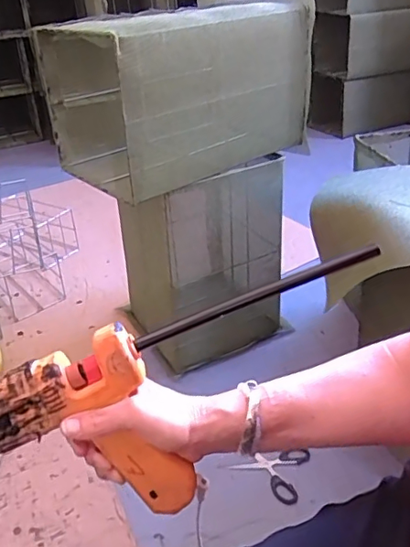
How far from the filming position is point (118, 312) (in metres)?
1.297

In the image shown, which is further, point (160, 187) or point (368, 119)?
point (368, 119)

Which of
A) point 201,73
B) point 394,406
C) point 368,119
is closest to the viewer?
point 394,406

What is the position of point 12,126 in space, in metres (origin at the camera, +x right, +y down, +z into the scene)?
(-1.002, -0.763, 2.557)

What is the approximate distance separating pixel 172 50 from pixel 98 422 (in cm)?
57.3

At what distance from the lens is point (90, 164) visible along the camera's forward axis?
3.239 ft

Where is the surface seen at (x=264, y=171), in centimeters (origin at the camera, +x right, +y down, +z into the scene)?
(11.3, -19.9, 97.6)

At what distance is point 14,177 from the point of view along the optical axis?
2170 mm

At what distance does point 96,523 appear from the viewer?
0.830 metres

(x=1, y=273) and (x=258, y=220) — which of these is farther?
(x=1, y=273)

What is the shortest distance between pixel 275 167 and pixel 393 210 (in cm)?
28.9

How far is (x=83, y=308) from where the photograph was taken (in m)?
1.303

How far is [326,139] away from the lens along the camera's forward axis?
7.421ft

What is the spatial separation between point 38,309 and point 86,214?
1.693ft

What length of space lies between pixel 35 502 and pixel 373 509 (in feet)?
2.068

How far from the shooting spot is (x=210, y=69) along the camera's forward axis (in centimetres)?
80.3

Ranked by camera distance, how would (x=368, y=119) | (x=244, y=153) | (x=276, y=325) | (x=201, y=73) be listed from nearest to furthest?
(x=201, y=73)
(x=244, y=153)
(x=276, y=325)
(x=368, y=119)

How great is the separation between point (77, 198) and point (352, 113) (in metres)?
1.295

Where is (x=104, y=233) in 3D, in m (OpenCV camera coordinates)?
(-0.309, -0.125, 1.558)

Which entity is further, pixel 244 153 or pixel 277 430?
pixel 244 153

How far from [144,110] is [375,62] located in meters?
1.796

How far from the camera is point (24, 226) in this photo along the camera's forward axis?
1477 millimetres

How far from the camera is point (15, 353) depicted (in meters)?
1.168
